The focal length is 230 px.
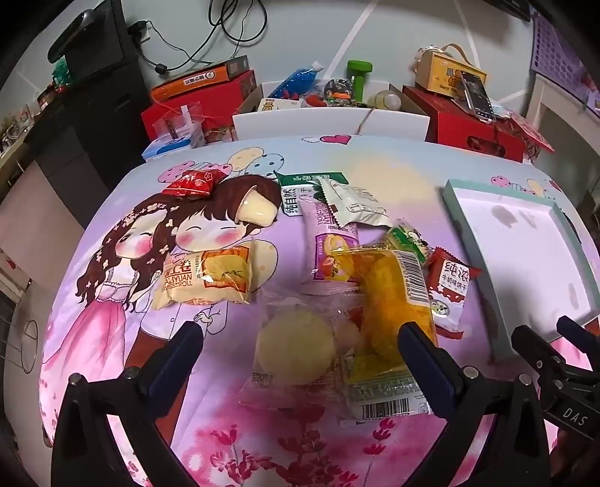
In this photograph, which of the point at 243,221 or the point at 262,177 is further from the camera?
the point at 262,177

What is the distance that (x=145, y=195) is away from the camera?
313mm

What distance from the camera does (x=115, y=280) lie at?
0.746ft

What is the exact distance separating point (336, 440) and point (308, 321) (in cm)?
9.9

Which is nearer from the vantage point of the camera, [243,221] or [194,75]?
[243,221]

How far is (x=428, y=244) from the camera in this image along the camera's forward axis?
22.6cm

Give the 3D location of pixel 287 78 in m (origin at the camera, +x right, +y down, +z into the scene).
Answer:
(-0.034, -0.521, 0.520)

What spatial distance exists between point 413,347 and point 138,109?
0.794m

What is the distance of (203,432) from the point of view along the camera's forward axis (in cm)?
13.7

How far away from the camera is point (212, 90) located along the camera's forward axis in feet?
1.402

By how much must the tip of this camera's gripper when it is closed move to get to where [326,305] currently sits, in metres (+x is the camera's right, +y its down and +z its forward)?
(0.022, 0.003, 0.049)

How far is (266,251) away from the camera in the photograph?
233 millimetres

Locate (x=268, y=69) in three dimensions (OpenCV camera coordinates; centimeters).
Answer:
(-9.4, -58.5, 53.6)

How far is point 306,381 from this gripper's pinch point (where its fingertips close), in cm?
5.1

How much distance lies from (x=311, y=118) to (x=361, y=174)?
189 mm

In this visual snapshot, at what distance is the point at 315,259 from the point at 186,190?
0.199 metres

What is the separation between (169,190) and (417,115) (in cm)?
46.8

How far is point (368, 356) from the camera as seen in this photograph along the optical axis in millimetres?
134

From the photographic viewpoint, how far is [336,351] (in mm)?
153

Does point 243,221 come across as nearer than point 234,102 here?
Yes

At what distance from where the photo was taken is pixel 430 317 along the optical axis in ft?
0.429

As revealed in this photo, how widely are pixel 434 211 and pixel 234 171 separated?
29.3cm

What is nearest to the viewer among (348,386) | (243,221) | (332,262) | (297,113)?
(348,386)

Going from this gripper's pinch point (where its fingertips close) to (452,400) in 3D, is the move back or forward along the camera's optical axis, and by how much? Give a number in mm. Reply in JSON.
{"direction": "back", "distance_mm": 79}

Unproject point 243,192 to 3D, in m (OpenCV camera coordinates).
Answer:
(-0.074, -0.087, 0.293)

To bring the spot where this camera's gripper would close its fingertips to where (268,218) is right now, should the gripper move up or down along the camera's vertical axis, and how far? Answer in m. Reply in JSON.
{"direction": "up", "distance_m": 0.078}

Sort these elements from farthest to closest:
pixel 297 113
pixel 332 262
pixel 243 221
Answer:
1. pixel 297 113
2. pixel 243 221
3. pixel 332 262
